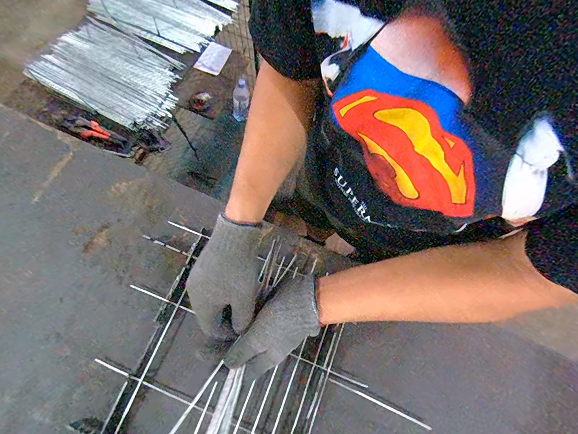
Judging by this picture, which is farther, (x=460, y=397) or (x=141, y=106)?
(x=141, y=106)

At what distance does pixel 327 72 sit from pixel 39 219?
562 millimetres

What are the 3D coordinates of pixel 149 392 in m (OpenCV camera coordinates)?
(-0.209, 0.263, 0.455)

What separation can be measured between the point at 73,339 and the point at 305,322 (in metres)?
0.394

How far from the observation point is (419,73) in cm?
20.9

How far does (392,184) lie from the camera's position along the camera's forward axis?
1.044 ft

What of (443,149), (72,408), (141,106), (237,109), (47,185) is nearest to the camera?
(443,149)

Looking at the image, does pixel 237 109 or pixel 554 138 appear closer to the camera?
pixel 554 138

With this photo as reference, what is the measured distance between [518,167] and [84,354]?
603mm

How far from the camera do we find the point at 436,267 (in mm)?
332

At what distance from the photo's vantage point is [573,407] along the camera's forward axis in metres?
0.477

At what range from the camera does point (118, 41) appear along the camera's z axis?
32.45 inches

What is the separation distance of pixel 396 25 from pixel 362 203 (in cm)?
21.2

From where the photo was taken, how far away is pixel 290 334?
356 millimetres

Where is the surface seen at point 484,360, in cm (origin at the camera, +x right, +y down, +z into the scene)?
(30.6, 22.5, 47.6)

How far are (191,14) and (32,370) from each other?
88.4 cm

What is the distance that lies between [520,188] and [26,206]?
27.46 inches

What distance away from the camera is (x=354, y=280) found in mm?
363

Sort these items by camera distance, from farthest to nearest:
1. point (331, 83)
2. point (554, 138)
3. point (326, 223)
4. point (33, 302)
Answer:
point (33, 302)
point (326, 223)
point (331, 83)
point (554, 138)

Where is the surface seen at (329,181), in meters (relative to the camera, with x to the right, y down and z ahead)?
(0.053, -0.047, 0.402)

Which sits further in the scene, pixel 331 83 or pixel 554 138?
pixel 331 83

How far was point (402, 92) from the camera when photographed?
0.232 meters

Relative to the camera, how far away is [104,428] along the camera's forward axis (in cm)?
41.9
